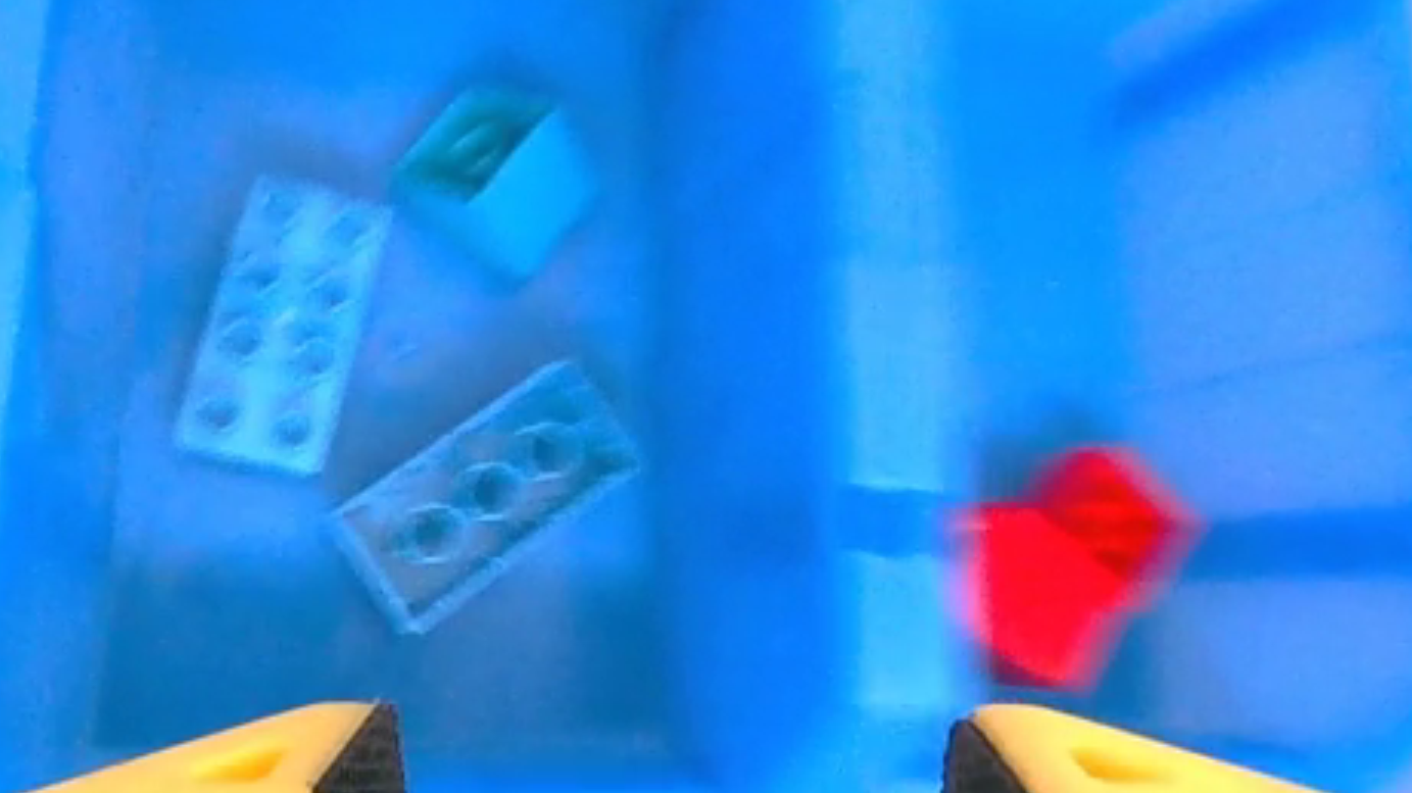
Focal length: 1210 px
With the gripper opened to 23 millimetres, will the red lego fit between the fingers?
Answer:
Nope.
